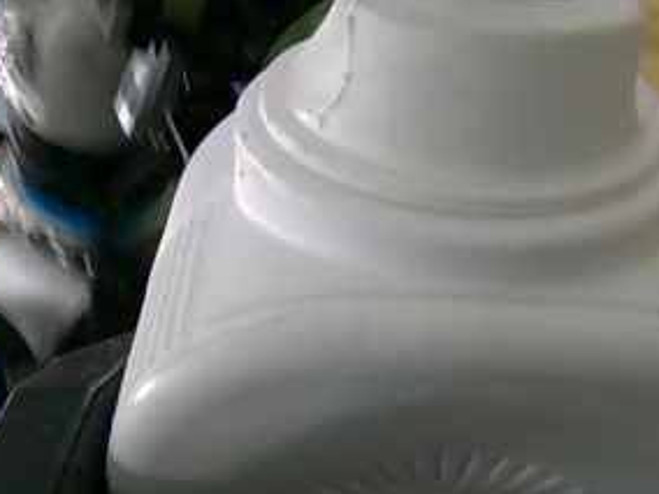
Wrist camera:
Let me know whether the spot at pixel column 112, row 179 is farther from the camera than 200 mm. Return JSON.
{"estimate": true}
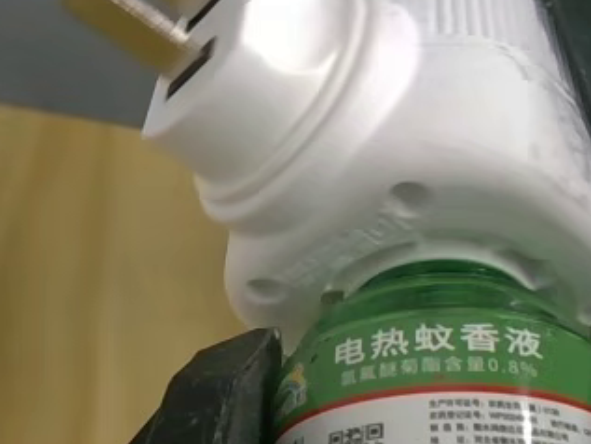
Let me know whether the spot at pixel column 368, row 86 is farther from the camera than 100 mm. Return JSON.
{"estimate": false}
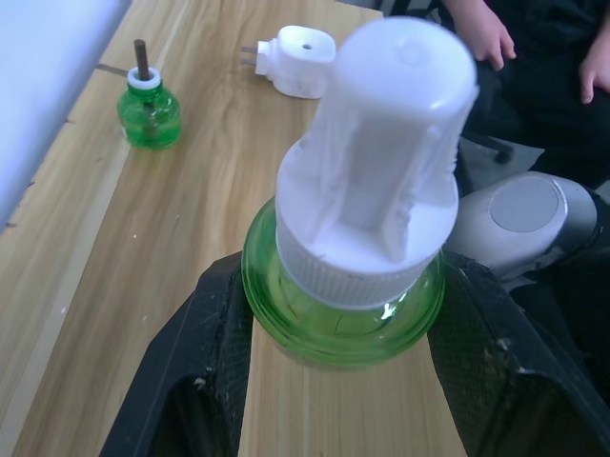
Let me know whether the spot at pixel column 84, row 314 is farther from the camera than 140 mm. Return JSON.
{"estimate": true}
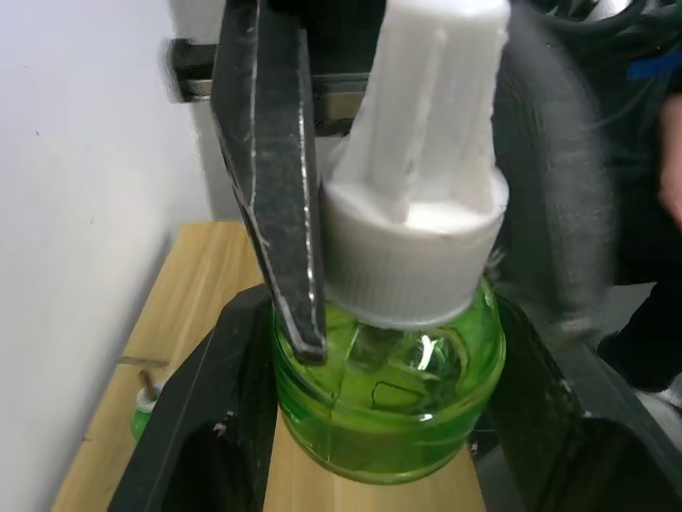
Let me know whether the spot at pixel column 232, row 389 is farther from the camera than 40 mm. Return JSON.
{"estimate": true}
